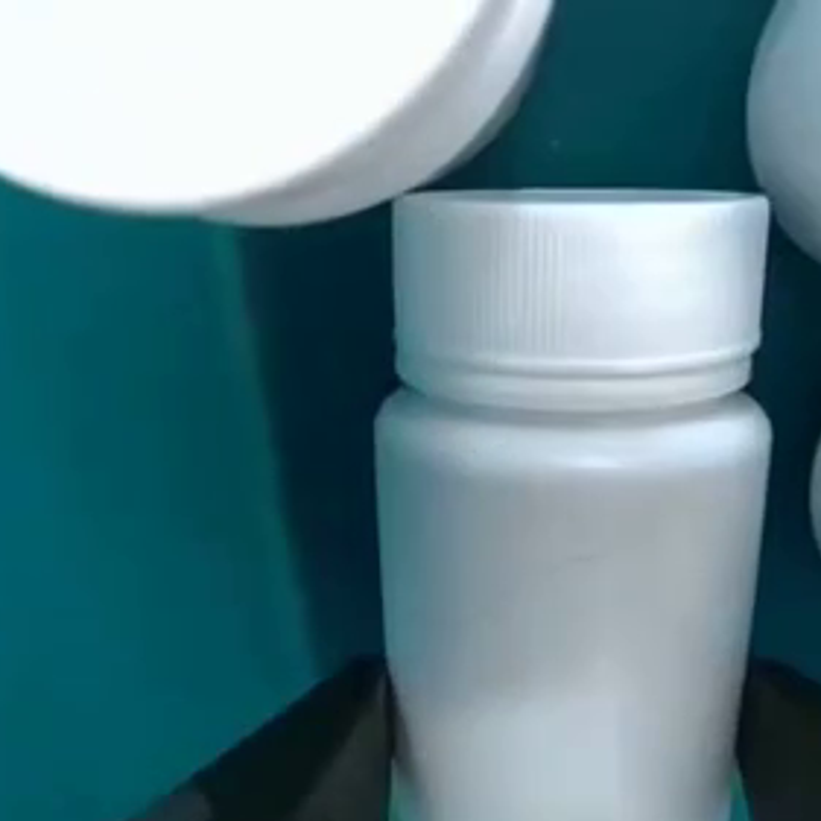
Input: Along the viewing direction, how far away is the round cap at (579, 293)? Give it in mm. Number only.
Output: 74
